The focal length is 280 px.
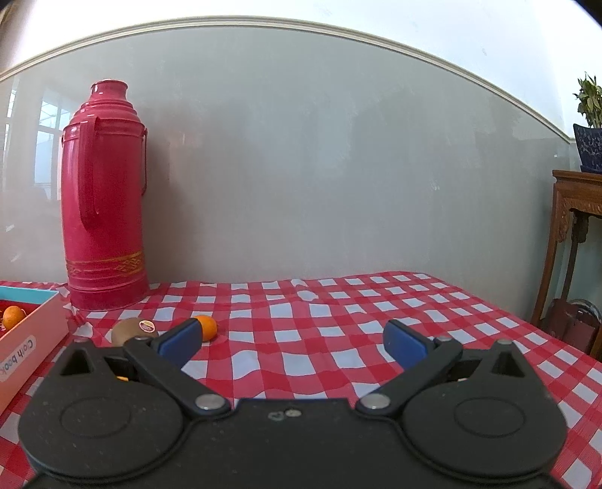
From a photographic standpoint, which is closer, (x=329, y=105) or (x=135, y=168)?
(x=135, y=168)

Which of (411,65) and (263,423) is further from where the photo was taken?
(411,65)

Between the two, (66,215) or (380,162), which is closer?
(66,215)

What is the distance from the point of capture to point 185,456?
0.040 metres

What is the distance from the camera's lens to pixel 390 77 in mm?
529

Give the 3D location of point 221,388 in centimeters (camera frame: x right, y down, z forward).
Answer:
(-6.8, 12.4, 23.8)

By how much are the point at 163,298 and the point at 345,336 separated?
298mm

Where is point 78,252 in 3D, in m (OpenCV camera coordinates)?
(-0.328, -0.005, 0.335)

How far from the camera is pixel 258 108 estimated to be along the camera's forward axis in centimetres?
49.4

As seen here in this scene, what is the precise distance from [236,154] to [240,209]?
0.107m

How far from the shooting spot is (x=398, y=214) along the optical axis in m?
0.600

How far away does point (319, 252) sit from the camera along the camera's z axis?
0.579m

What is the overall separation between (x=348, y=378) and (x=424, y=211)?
19.44 inches

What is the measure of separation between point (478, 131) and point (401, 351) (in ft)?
2.572

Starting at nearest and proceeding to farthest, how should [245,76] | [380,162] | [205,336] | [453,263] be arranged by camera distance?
[205,336], [245,76], [380,162], [453,263]

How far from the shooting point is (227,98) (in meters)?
0.477

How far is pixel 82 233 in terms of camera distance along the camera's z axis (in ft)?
1.077

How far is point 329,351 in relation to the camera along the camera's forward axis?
30.9cm

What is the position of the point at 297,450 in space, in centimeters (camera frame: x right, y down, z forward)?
(0.1, 3.7, 4.4)

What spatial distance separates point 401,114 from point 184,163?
0.483 metres

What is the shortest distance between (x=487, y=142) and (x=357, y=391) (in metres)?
0.773

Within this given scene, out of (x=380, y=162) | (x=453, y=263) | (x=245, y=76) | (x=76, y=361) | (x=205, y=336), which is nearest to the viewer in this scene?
(x=76, y=361)

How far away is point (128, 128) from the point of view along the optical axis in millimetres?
342
